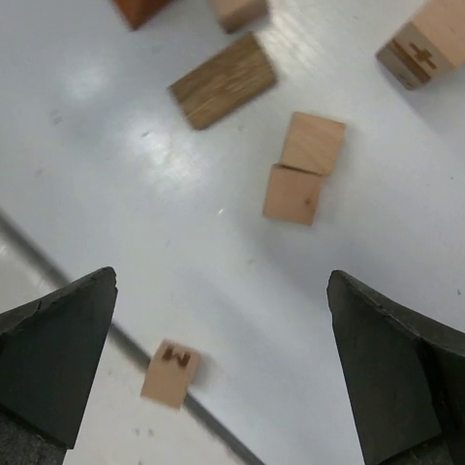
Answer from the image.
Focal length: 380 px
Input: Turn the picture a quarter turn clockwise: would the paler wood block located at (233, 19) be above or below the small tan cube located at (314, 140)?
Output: above
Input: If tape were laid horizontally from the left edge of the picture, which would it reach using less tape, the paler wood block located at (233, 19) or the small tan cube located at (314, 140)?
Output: the paler wood block
